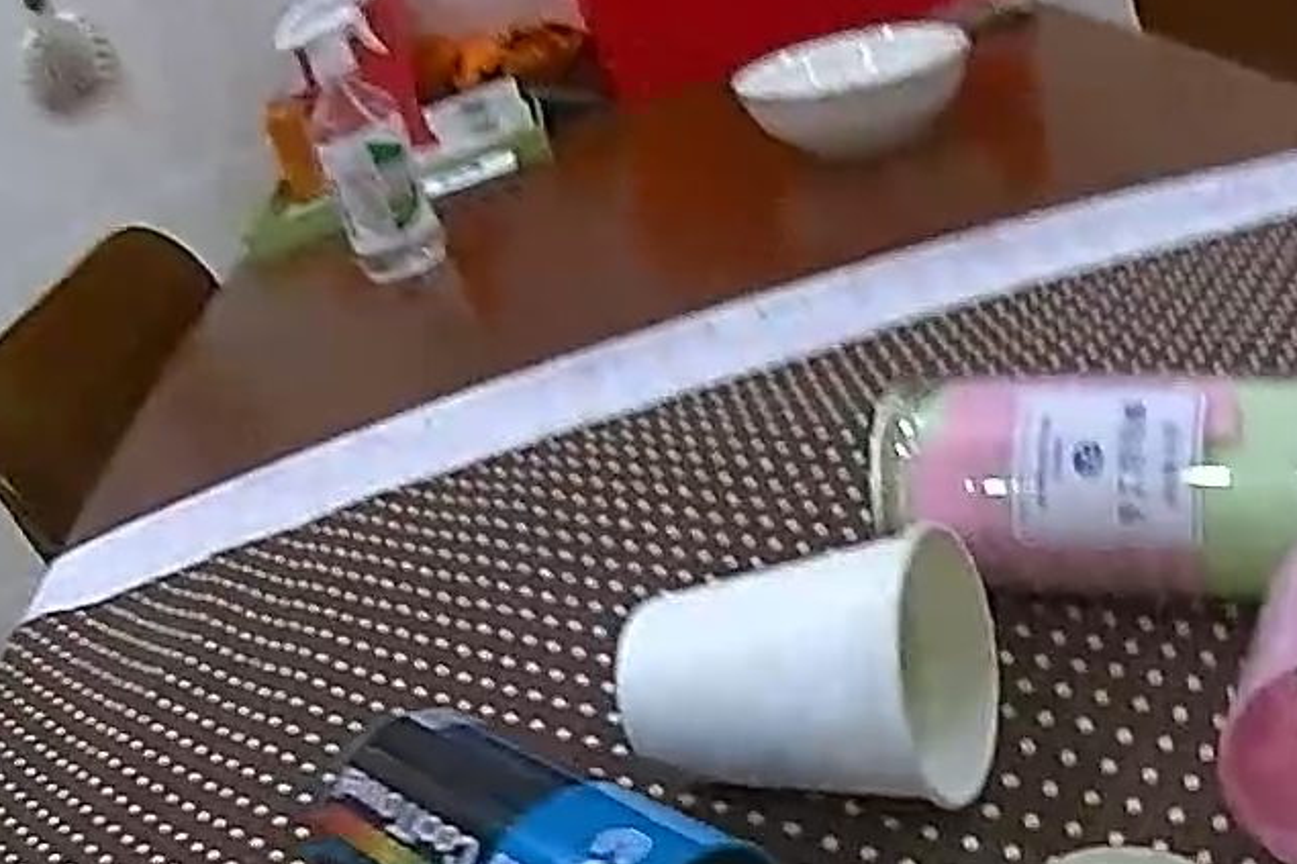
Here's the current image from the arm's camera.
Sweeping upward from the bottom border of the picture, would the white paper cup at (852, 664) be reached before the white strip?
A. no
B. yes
B
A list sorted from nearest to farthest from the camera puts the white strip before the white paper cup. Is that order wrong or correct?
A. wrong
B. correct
A
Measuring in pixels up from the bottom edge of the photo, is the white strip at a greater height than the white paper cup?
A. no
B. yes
B
